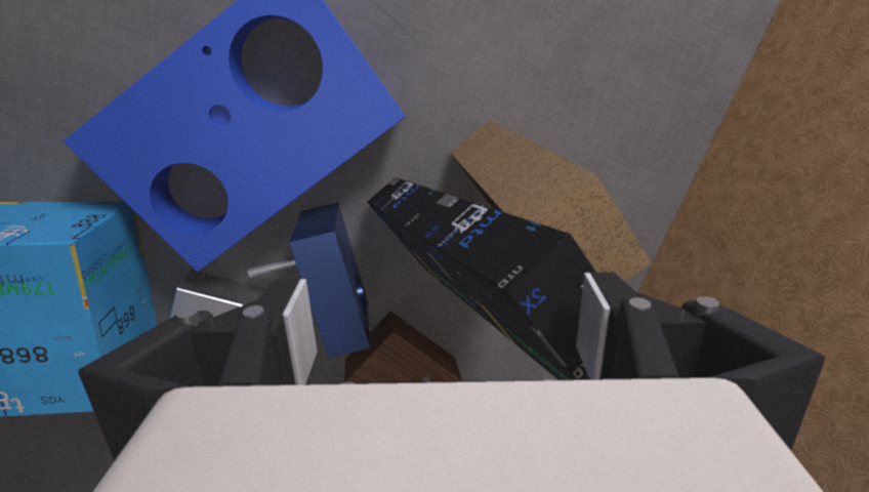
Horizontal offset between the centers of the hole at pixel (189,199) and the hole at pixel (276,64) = 9 cm
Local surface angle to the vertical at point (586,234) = 90 degrees
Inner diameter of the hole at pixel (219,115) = 1 cm
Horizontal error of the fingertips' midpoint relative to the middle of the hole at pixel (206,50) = 12 cm
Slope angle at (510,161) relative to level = 90 degrees
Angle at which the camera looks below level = 68 degrees
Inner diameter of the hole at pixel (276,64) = 5 cm
